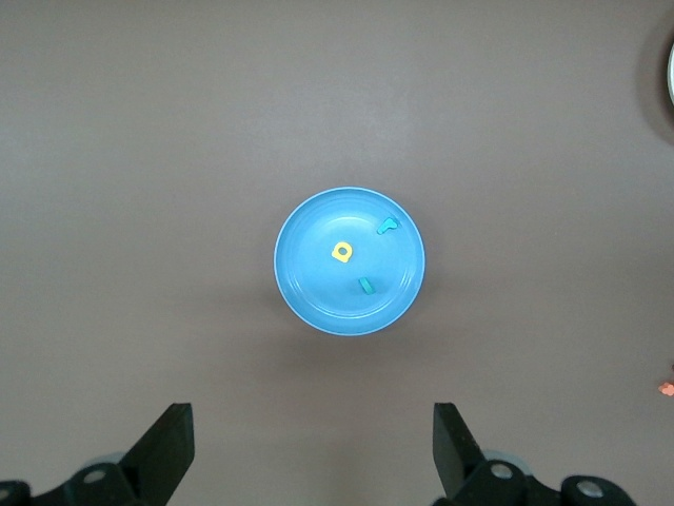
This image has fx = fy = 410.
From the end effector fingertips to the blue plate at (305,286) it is 39 cm.
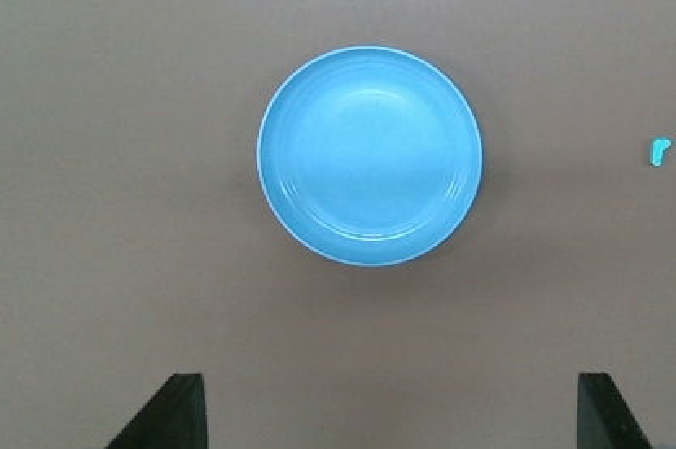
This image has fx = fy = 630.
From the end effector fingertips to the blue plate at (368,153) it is 41 cm.
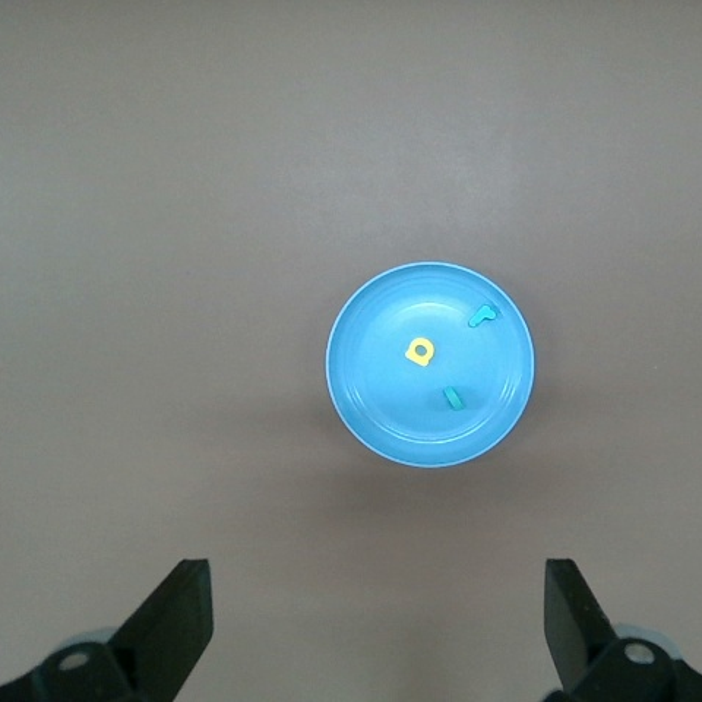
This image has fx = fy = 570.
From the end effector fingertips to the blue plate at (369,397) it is 39 cm.
